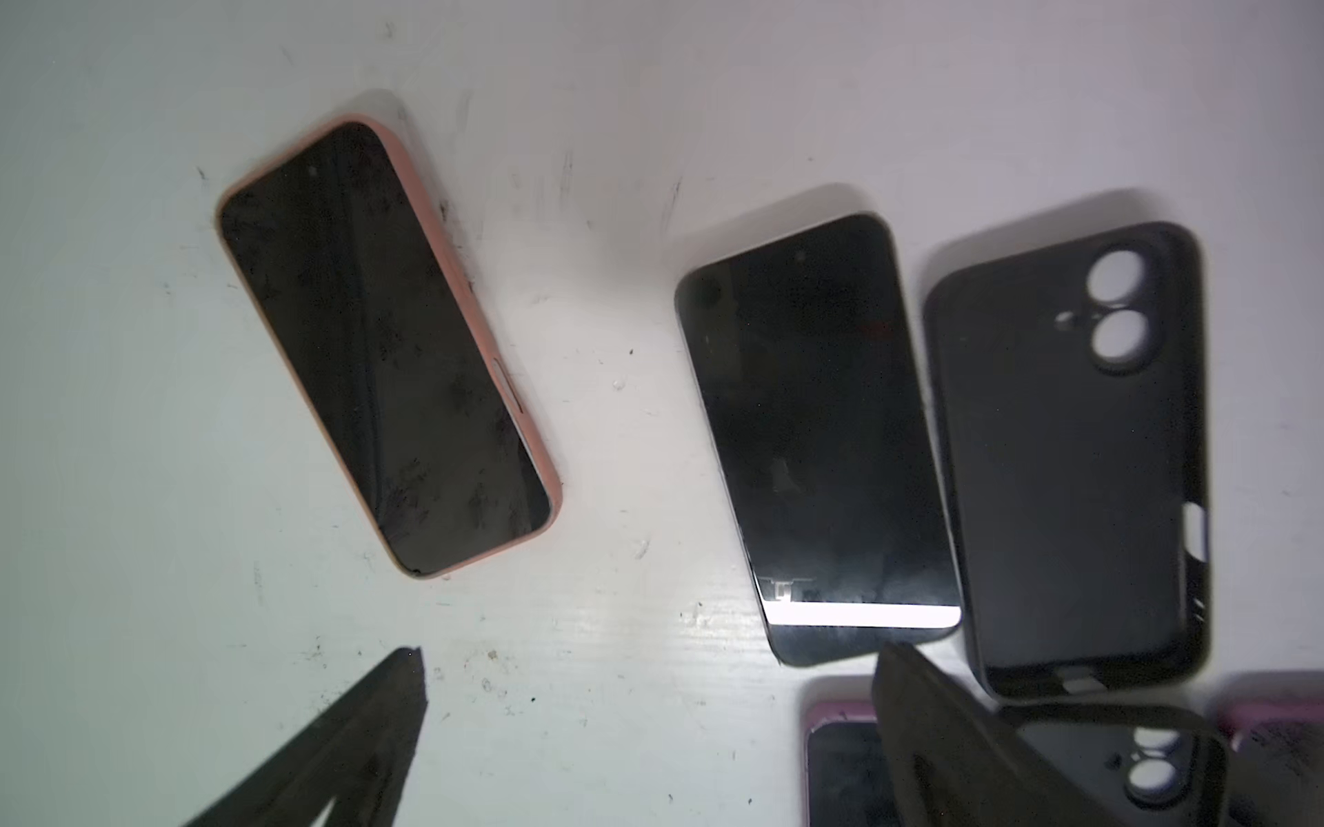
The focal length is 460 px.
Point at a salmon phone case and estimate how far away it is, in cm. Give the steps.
Position in the image: (470, 302)
Edges: (304, 397), (480, 306)
Apparent size = sqrt((480 - 304)**2 + (397 - 306)**2) = 198 px
True size ~ 7.6 cm
Depth = focal length * true size / apparent size = 460 * 7.6 / 198 = 17.7 cm
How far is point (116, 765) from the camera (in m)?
0.236
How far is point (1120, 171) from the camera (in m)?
0.143
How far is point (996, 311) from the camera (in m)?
0.150
